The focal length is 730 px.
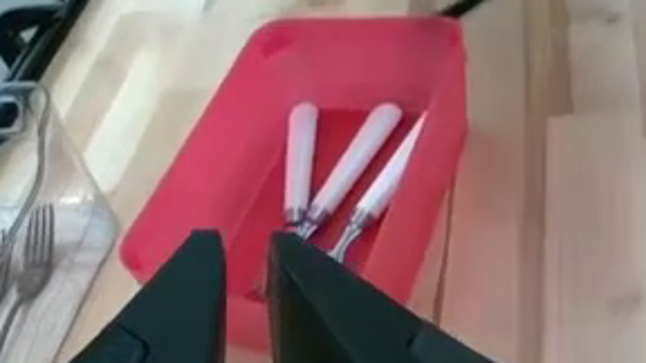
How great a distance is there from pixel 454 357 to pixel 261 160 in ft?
1.242

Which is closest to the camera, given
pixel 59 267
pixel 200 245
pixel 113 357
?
pixel 113 357

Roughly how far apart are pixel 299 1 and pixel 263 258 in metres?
0.238

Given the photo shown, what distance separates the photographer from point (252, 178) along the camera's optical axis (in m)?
0.439

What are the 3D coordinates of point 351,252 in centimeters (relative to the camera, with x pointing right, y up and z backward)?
(1.2, -3.6, -38.9)

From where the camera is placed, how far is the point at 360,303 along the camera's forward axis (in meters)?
0.083

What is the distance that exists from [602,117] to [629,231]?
72mm

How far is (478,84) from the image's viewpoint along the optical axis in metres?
0.446

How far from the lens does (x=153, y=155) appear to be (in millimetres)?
490

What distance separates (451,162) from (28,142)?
329 mm

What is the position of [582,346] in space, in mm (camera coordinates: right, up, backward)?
(104, -68, -332)

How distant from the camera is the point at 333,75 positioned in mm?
443

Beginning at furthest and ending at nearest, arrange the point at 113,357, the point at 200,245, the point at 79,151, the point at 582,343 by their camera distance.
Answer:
the point at 79,151, the point at 582,343, the point at 200,245, the point at 113,357

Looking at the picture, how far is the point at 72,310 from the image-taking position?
0.419 m

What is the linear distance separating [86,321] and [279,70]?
0.622 feet

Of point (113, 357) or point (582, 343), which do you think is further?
point (582, 343)

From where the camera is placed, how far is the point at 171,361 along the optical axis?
0.066 metres

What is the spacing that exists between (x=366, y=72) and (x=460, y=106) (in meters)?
0.061

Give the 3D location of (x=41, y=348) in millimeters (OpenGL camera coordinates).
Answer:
(-163, -98, -406)

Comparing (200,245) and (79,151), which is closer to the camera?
(200,245)

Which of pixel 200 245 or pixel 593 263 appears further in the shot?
pixel 593 263

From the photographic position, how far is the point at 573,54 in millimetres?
439

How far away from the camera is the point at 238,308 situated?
0.319 metres
